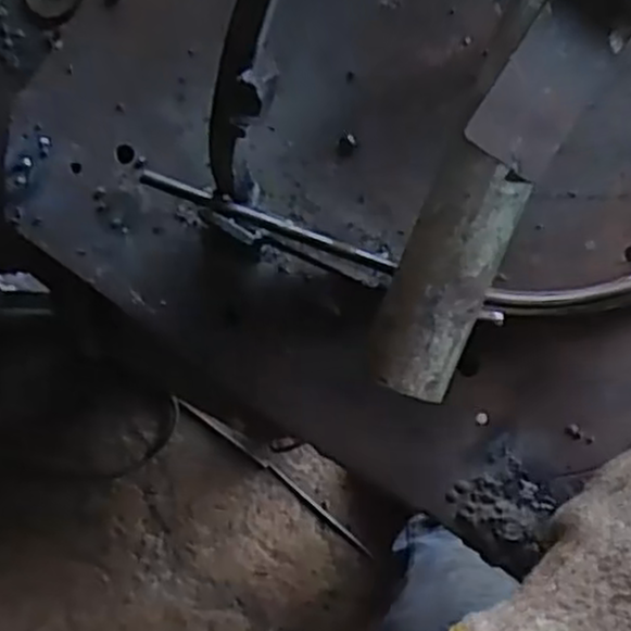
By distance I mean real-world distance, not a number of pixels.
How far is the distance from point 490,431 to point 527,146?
13.3 centimetres

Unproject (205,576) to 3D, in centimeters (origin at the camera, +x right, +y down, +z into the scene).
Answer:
(-15.6, 37.1, 118.9)

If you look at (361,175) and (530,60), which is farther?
(361,175)

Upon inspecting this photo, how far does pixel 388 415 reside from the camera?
1.097 ft

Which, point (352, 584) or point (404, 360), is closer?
point (404, 360)

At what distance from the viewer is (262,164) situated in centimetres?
34.0

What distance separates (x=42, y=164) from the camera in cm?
35.4

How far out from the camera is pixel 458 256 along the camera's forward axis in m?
0.28

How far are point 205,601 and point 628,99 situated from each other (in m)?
1.04

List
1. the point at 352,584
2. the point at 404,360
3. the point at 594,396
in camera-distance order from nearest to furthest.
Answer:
the point at 404,360 → the point at 594,396 → the point at 352,584

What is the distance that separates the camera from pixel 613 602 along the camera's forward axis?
0.21 m

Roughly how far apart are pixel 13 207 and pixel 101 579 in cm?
94.0

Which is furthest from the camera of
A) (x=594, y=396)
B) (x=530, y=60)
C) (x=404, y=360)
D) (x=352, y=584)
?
(x=352, y=584)

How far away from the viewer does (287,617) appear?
46.28 inches

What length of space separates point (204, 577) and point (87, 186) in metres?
0.94

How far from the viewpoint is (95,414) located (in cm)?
119.8

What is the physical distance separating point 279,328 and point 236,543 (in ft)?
2.96

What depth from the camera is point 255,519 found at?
3.858 ft

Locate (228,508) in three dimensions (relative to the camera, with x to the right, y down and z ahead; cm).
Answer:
(-12.2, 27.3, 117.9)

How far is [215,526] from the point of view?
1184 mm

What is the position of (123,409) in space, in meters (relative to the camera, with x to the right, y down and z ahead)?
(-0.270, 0.134, 1.192)

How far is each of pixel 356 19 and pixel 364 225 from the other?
0.08 m

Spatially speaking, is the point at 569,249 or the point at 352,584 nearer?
the point at 569,249
